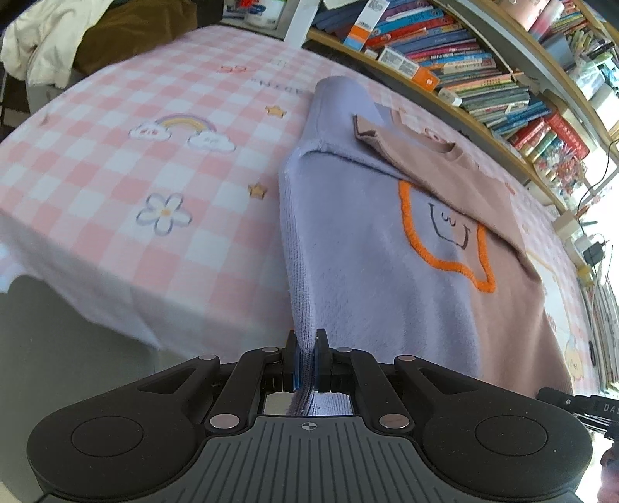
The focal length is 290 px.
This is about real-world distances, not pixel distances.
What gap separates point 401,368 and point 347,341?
81mm

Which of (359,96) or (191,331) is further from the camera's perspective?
(359,96)

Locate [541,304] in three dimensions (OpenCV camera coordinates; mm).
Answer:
(270, 44, 259)

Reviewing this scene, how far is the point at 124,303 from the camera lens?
0.150m

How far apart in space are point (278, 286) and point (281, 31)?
65.2cm

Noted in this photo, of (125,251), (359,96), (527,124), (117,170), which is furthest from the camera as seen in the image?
(527,124)

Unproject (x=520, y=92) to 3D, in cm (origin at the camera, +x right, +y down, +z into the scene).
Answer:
(53.1, -44.3, 48.7)

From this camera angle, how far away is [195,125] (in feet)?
0.791

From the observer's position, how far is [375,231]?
22.3 centimetres

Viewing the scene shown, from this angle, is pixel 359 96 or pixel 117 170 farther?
pixel 359 96

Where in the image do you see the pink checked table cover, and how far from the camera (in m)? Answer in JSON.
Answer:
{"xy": [116, 163], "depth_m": 0.187}

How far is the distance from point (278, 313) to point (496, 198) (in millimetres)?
374

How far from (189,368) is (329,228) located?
5.83 inches

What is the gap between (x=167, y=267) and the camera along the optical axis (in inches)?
6.53

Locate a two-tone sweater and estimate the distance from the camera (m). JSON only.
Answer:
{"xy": [371, 279], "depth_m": 0.197}

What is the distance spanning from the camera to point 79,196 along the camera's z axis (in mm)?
161

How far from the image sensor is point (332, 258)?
0.641 ft

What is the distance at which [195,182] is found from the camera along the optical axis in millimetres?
207

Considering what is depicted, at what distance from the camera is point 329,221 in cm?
21.3
